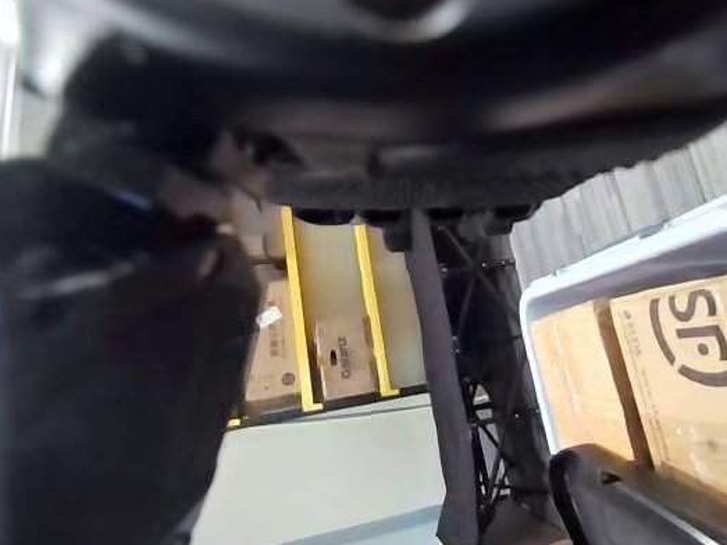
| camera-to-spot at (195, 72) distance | 49 mm |
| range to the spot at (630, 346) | 392 mm |
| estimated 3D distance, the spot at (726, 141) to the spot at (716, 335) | 751 mm |
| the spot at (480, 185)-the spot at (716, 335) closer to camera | the spot at (480, 185) |
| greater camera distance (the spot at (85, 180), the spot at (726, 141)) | the spot at (726, 141) |
